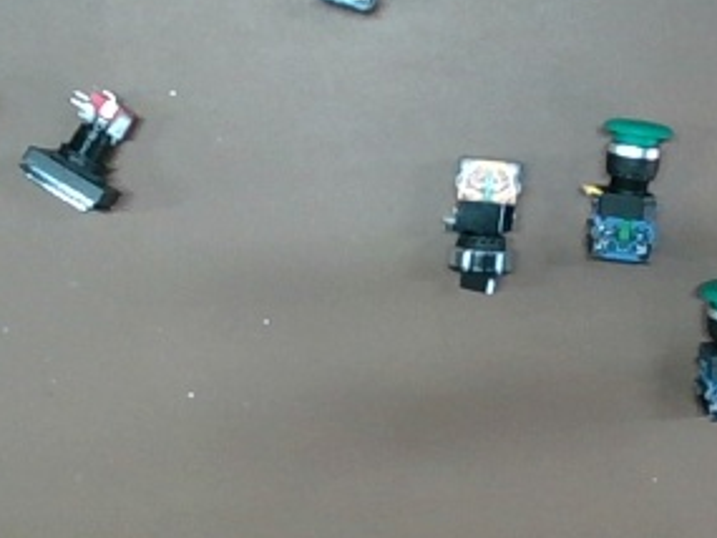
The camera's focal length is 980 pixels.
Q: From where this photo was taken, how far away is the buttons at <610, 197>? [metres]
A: about 0.548 metres
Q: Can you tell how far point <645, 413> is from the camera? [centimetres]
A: about 58.6 centimetres
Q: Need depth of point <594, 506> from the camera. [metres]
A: about 0.600 metres
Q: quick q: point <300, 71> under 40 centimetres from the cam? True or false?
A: false
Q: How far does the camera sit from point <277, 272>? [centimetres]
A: about 59.1 centimetres
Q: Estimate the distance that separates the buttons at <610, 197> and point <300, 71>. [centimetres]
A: about 19.2 centimetres
